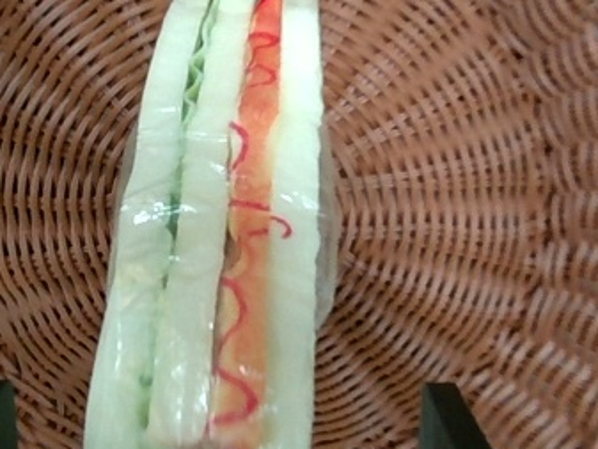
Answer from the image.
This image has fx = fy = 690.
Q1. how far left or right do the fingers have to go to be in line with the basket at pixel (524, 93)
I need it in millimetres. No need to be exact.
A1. right 101 mm

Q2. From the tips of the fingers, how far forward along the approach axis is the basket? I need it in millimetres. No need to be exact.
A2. 91 mm

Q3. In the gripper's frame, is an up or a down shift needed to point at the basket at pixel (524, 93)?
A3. up

